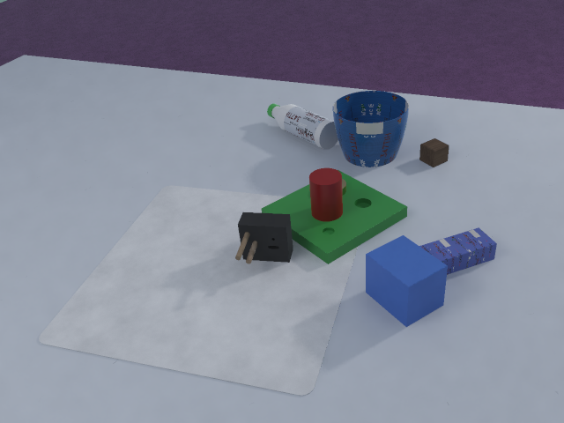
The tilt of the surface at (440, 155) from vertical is 0°.
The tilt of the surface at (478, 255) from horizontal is 90°.
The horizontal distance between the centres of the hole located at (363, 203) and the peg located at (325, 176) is 64 millimeters.
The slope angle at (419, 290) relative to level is 90°.
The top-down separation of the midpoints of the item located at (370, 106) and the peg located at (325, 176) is 240 millimeters.
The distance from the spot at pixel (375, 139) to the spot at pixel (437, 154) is 120 millimeters.
